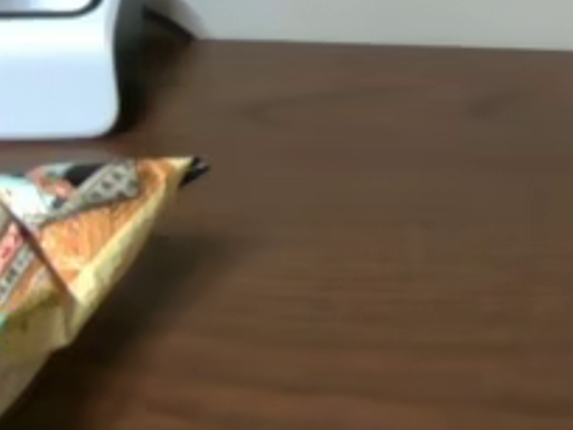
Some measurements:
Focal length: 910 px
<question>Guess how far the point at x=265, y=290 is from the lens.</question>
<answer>39 cm</answer>
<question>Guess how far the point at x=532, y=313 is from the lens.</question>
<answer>36 cm</answer>
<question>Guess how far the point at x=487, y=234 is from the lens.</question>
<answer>41 cm</answer>
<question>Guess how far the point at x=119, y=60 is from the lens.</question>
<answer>51 cm</answer>
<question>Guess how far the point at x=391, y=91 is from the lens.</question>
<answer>55 cm</answer>
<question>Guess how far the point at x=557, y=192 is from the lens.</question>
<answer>44 cm</answer>
